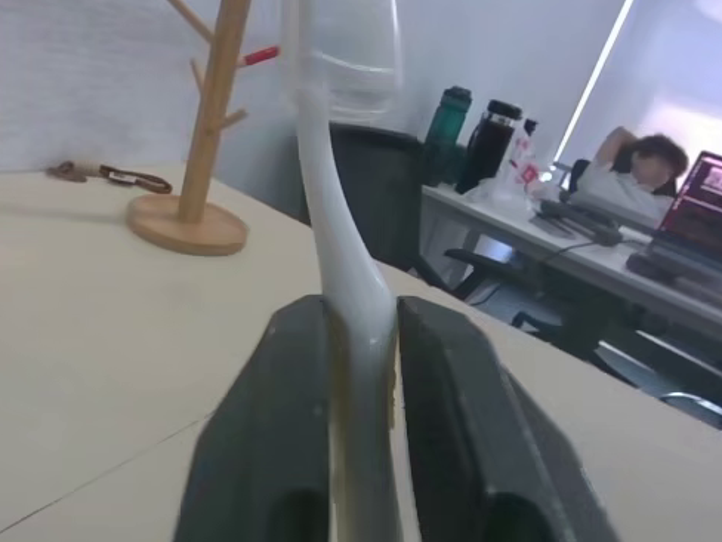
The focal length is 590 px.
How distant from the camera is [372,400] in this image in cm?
9.2

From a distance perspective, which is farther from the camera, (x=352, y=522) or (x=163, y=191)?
(x=163, y=191)

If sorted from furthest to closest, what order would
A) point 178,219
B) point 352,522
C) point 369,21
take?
point 178,219
point 369,21
point 352,522

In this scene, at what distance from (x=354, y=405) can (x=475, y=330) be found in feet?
0.074

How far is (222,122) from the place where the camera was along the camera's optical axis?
1.814 ft

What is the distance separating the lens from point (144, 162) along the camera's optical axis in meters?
0.721

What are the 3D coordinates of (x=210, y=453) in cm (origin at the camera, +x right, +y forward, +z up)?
(-1.7, 6.4, -2.0)

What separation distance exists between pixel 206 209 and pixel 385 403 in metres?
0.559

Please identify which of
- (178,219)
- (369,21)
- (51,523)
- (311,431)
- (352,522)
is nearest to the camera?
(311,431)

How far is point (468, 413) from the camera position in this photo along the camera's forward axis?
0.066m

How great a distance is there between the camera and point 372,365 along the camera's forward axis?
0.093 metres

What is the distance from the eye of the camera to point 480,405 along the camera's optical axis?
0.223 feet

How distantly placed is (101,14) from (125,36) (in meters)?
0.038

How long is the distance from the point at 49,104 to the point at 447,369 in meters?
0.636

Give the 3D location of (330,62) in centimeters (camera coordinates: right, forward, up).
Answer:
(-0.7, 13.4, 4.8)

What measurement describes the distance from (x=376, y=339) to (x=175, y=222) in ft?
1.672

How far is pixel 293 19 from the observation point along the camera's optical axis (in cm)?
13.6

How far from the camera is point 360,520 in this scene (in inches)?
3.48

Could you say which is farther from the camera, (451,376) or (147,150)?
(147,150)

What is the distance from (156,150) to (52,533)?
572 millimetres

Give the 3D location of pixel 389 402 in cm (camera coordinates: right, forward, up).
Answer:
(0.5, 9.4, -2.1)

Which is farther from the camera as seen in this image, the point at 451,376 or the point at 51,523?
the point at 51,523

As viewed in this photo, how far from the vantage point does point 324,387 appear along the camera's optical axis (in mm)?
69
